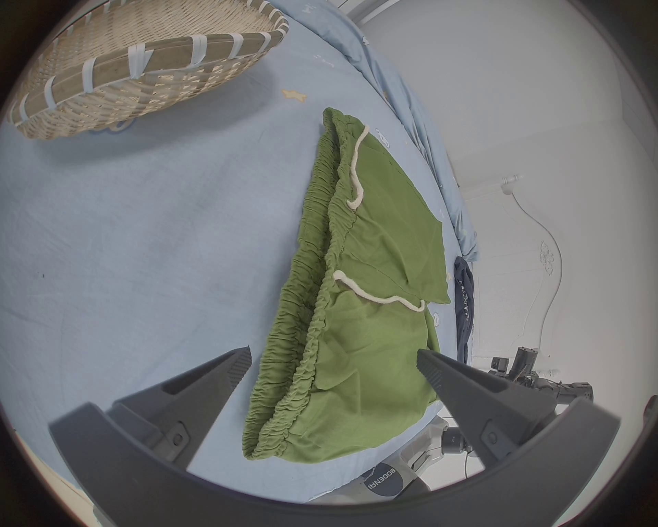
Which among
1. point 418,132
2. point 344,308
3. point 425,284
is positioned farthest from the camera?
point 418,132

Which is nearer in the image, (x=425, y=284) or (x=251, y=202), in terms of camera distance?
(x=251, y=202)

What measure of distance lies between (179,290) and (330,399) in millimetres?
141

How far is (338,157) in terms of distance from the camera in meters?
0.192

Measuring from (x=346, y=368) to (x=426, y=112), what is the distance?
0.806 metres

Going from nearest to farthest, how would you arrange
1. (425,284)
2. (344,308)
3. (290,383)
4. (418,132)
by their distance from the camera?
(290,383)
(344,308)
(425,284)
(418,132)

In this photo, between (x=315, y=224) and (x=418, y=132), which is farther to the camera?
(x=418, y=132)

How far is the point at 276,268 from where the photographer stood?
14.0cm

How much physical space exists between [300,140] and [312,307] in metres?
0.179

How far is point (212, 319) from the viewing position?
103 millimetres

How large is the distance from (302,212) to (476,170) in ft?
6.492

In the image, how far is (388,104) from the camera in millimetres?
447

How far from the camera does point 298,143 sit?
0.173 metres

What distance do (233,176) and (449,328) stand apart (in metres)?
0.645

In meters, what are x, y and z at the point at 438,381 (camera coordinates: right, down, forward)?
(0.054, 0.059, 0.069)

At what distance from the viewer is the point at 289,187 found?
15.8 centimetres

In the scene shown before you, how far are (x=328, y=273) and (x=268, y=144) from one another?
136mm

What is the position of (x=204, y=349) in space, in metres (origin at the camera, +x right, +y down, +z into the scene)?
(-0.083, 0.057, 0.096)

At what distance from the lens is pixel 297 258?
0.144m

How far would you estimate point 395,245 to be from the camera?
197 mm

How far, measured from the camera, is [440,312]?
434 mm

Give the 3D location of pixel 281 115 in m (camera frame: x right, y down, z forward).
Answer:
(-0.055, -0.167, 0.161)
